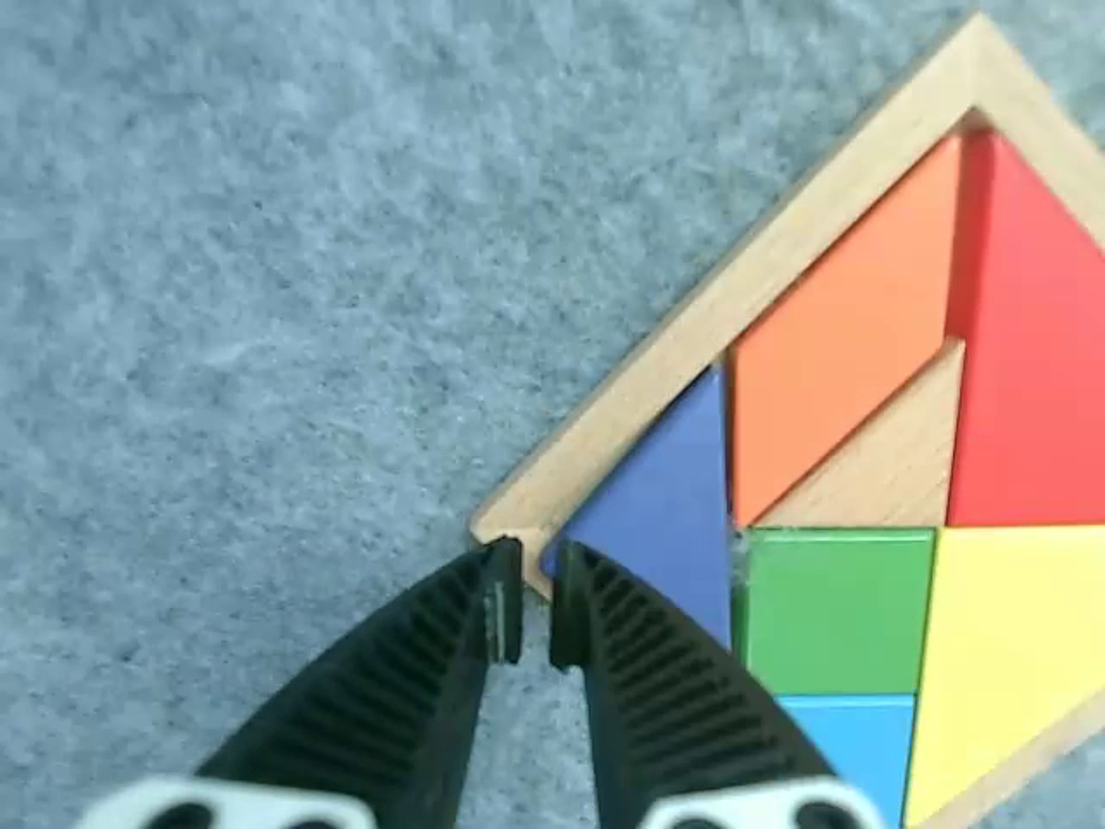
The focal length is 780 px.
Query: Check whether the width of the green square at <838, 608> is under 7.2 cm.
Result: Yes.
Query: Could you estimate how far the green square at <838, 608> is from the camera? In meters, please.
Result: 0.146 m.
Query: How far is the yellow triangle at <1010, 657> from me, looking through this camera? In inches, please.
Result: 5.9 in.
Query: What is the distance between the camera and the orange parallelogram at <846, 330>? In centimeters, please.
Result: 13.4 cm.
